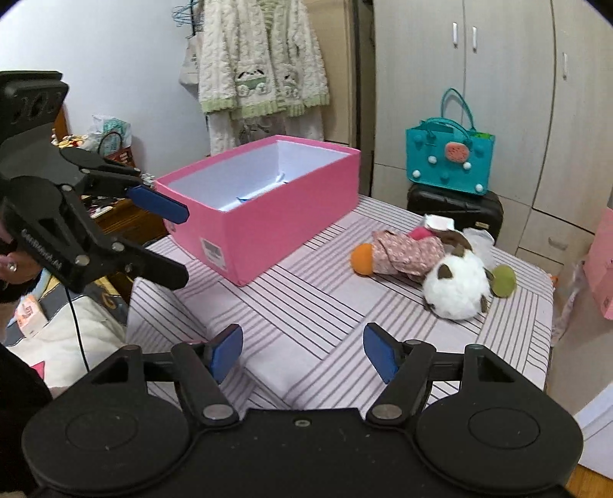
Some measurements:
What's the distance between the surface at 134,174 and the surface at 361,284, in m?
0.285 m
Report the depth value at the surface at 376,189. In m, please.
1.207 m
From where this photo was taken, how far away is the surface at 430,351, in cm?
9.0 cm
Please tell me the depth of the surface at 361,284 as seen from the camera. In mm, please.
356 mm
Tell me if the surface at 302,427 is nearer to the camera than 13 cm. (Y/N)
Y
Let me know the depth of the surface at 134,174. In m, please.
0.211 m
